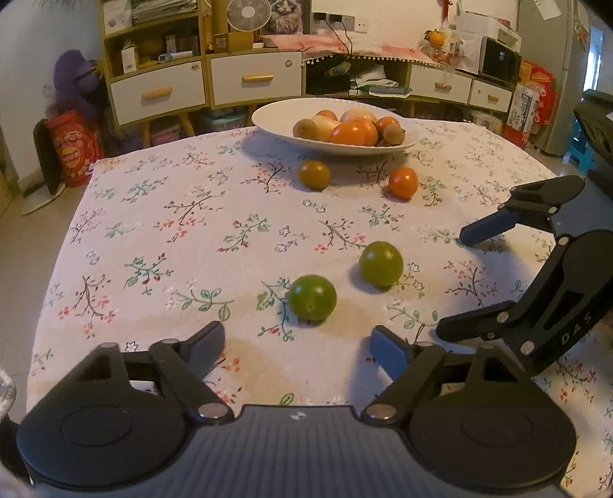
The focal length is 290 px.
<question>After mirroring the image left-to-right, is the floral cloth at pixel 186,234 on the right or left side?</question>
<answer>right</answer>
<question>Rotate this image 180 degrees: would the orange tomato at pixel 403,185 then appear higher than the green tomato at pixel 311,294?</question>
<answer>no</answer>
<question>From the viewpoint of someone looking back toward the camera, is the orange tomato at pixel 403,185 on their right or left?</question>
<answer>left</answer>
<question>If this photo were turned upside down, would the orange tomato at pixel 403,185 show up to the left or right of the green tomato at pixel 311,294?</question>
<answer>left</answer>
